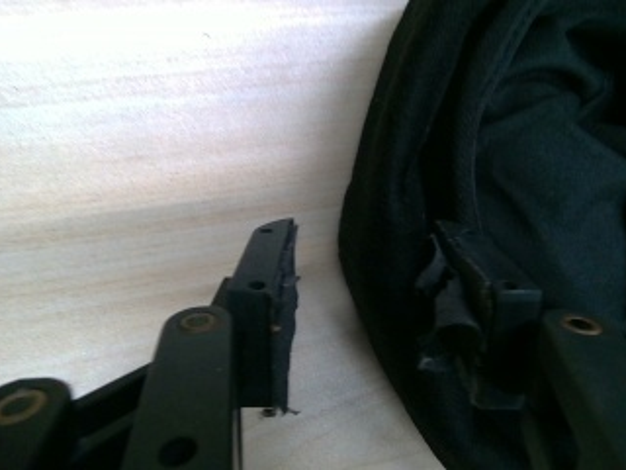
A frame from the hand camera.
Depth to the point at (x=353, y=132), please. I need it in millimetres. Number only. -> 144
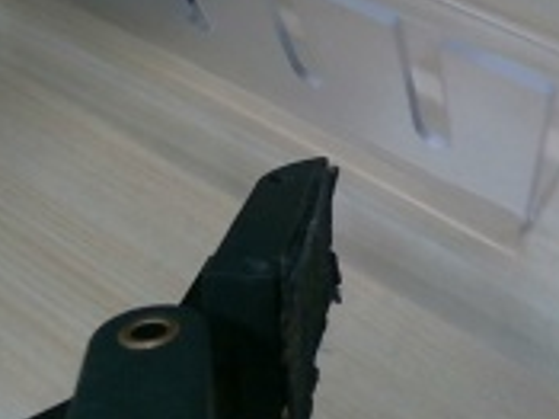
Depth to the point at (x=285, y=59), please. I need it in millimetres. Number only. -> 190
